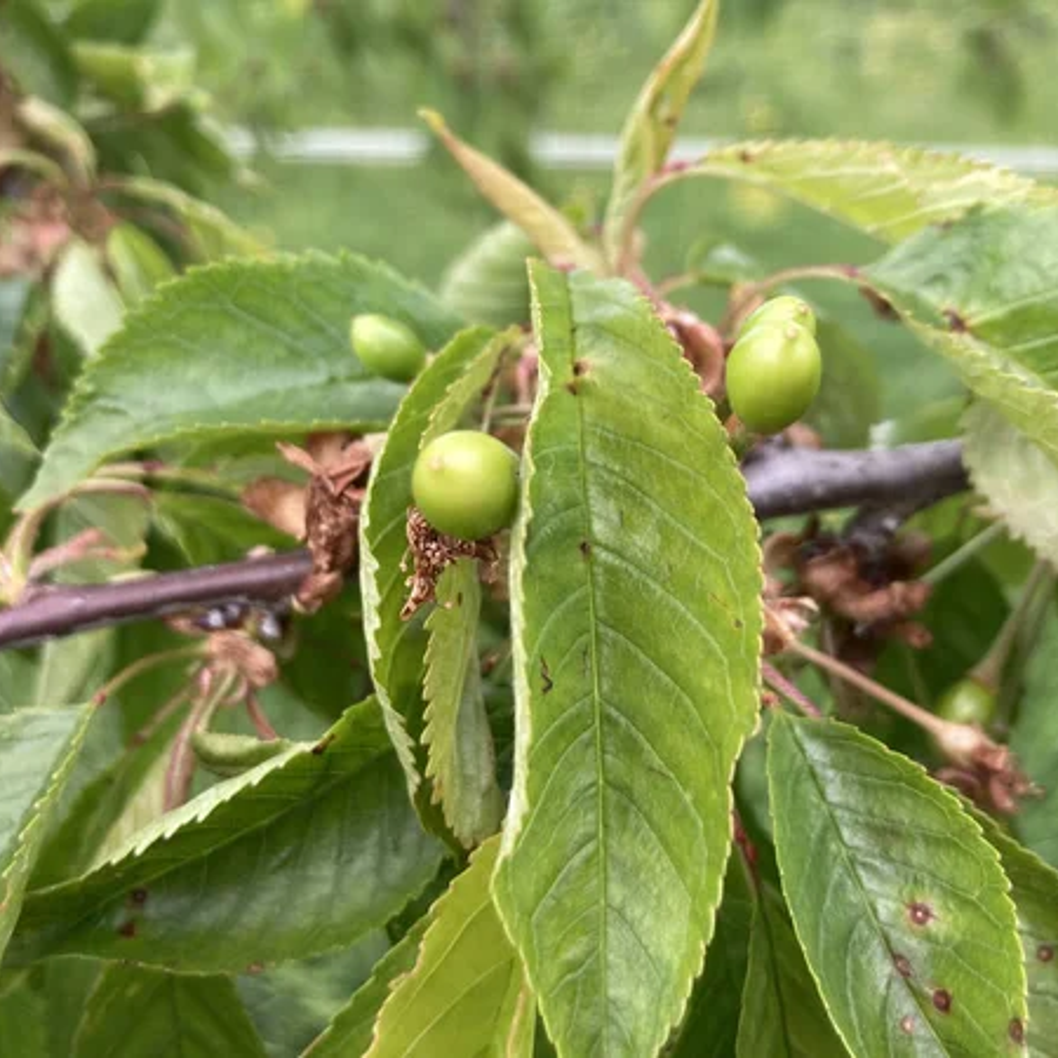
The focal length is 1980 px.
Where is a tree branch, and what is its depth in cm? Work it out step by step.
Location: (852, 478)
Endpoints: (748, 485), (965, 473)
Apparent size = √((965 - 748)² + (485 - 473)²) = 217 px
Physical size ≈ 2.5 cm
Distance from the camera = focal length · physical size / apparent size = 1980 · 2.5 / 217 = 22.8 cm
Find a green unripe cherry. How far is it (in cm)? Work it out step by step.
Location: (772, 375)
Endpoints: (751, 429), (795, 323)
Apparent size = √((795 - 751)² + (429 - 323)²) = 115 px
Physical size ≈ 1.1 cm
Distance from the camera = focal length · physical size / apparent size = 1980 · 1.1 / 115 = 18.9 cm
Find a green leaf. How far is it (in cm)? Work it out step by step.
Location: (391, 532)
Endpoints: (410, 786), (461, 335)
Apparent size = √((461 - 410)² + (786 - 335)²) = 454 px
Physical size ≈ 4.5 cm
Distance from the camera = focal length · physical size / apparent size = 1980 · 4.5 / 454 = 19.6 cm
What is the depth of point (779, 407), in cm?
19.3
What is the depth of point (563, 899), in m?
0.17
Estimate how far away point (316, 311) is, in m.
0.23
